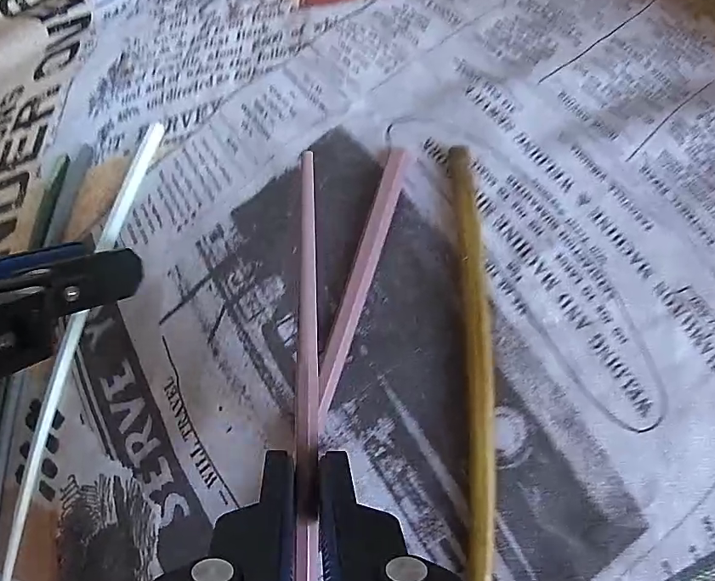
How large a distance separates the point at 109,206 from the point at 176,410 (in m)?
0.103

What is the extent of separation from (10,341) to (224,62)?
0.173m

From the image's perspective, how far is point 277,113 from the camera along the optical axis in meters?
0.202

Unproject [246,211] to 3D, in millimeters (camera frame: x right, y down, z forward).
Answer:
(-40, -29, 186)

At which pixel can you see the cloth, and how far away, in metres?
(609, 119), 0.166 metres

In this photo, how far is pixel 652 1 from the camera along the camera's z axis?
0.599 ft

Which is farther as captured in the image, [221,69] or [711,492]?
[221,69]

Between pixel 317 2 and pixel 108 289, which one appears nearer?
pixel 108 289

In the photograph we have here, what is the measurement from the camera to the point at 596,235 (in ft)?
0.497

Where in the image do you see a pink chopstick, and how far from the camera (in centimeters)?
[307, 289], 16.1 centimeters

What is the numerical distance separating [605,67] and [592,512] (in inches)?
6.17

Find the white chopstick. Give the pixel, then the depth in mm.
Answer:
(133, 187), 210 mm

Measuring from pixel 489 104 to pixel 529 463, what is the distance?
0.122 m

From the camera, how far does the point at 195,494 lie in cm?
15.2

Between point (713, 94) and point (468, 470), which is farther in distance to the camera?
point (713, 94)

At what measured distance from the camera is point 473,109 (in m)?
0.179

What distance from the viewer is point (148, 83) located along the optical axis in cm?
23.6

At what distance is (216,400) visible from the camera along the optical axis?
16.2 centimetres

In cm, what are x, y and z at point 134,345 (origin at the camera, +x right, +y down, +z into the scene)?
(-8.1, 1.9, 18.0)

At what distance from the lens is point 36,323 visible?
0.110 metres
